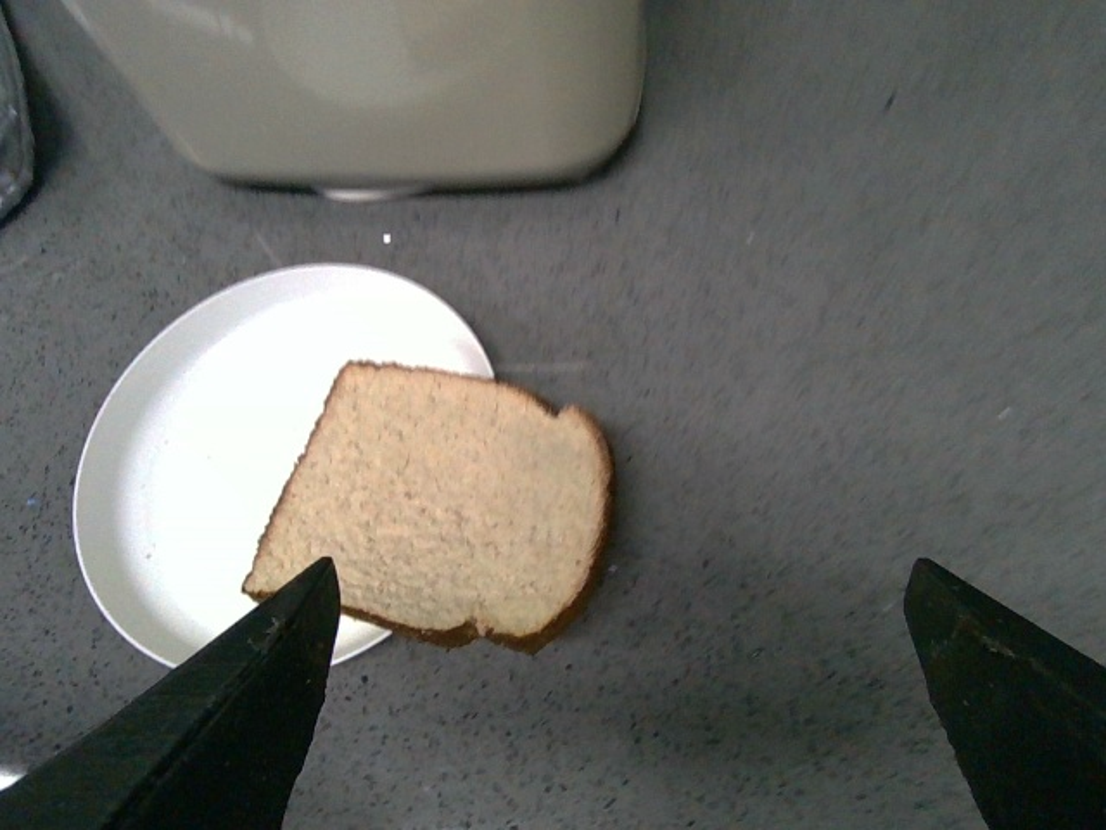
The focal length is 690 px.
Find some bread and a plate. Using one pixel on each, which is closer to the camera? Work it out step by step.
Bread: pixel (455, 497), depth ≈ 26.1 cm
Plate: pixel (197, 436), depth ≈ 31.6 cm
Depths: 26.1 < 31.6
Answer: bread
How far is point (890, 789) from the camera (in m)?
0.234
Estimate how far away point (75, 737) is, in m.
0.267
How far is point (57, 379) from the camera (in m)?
0.341
